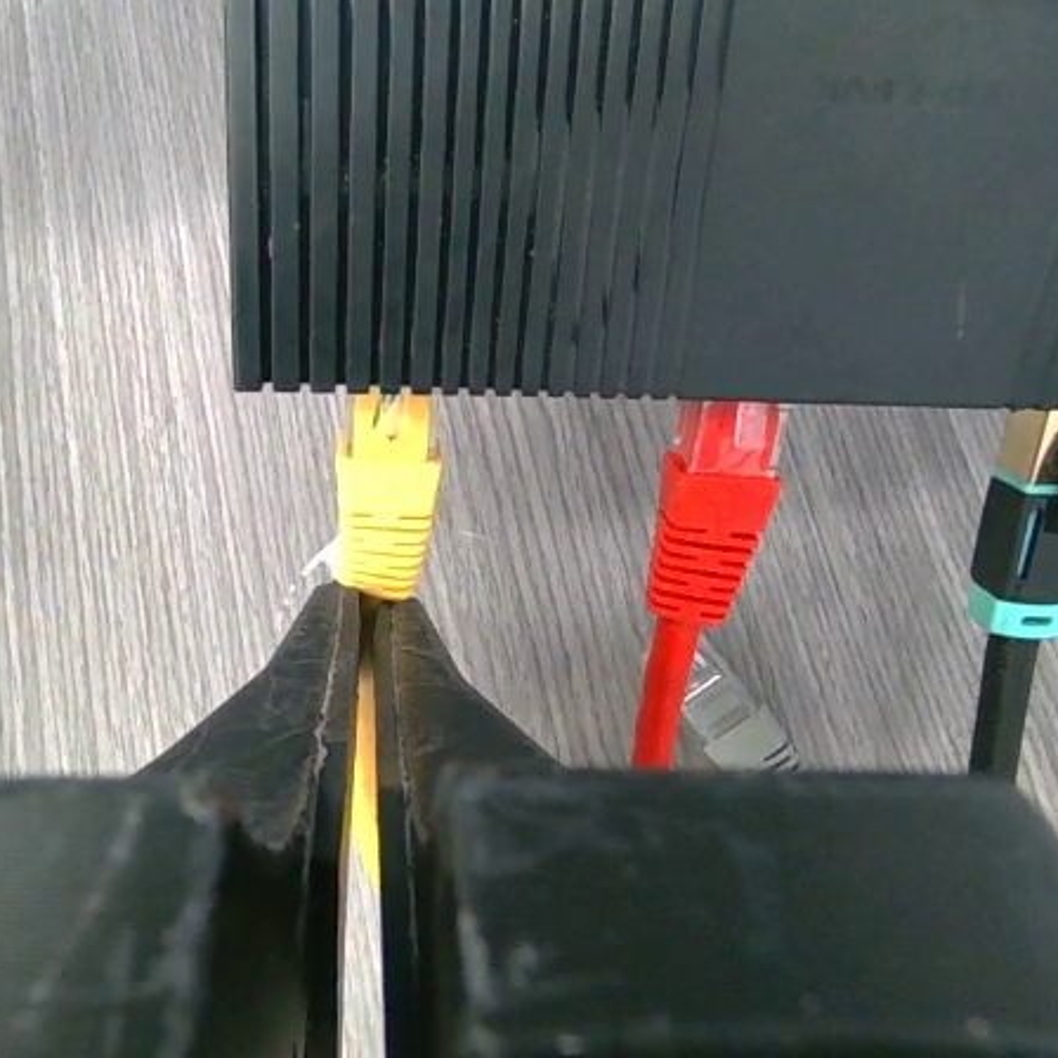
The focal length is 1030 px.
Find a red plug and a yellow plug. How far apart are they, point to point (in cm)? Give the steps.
Red plug: at (719, 480), depth ≈ 12.6 cm
Yellow plug: at (386, 456), depth ≈ 12.6 cm
Difference in the image plane ≈ 4.1 cm
Depth difference = 12.6 - 12.6 = 0.0 cm
Straight-line distance = √(difference in the image plane² + depth difference²) = √(4.1² + 0.0²) = 4.1 cm
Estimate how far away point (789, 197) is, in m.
0.106
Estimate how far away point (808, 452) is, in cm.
21.5
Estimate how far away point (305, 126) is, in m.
0.104
